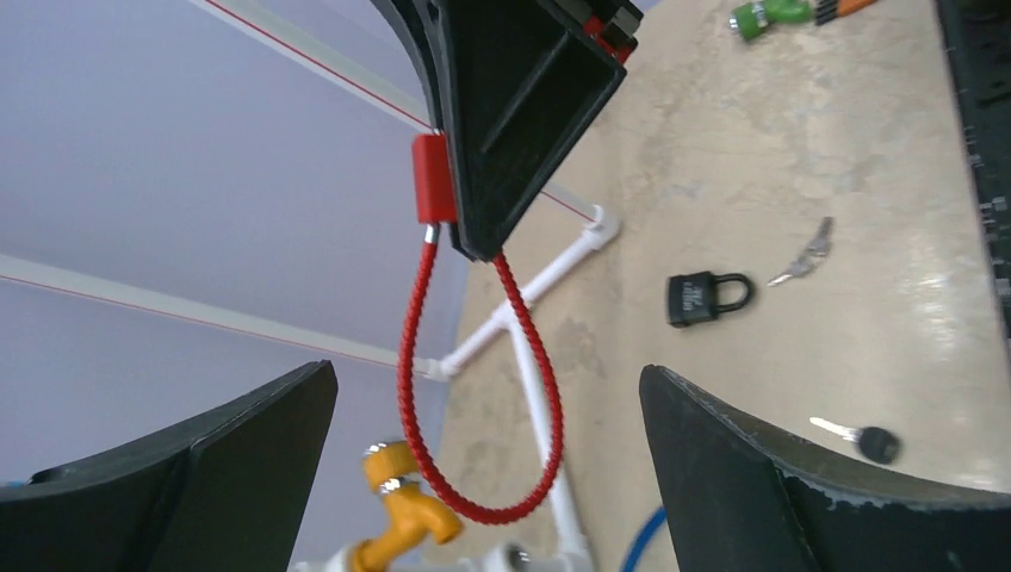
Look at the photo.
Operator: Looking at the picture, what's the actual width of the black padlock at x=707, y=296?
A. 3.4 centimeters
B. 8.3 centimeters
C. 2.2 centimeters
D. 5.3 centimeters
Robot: D
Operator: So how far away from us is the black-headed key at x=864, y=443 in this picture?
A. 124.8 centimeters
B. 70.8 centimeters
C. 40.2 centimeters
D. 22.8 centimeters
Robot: C
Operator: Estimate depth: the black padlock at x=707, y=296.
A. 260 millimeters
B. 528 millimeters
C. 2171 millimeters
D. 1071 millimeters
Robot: B
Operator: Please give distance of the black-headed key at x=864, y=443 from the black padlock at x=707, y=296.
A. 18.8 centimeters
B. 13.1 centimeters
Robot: A
